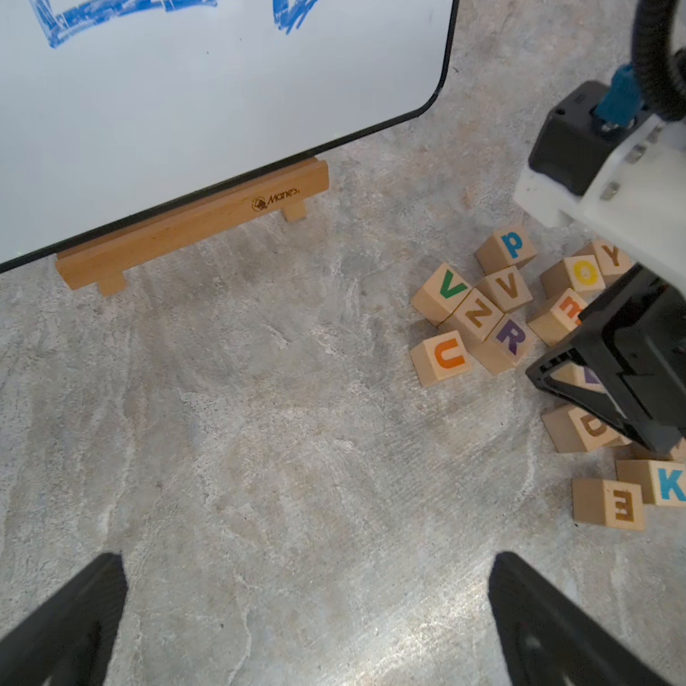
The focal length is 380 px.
Operator: What left-right shift would put the TCP in line with the wooden stand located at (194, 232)? Round it. Spell it out.
Robot: left by eight centimetres
Operator: how far ahead of the gripper tips is the wooden stand along its axis
Round it. Spell it out.
Robot: twenty-one centimetres
Operator: From the end effector's own viewpoint, up or down to point at the wooden stand?
Robot: up
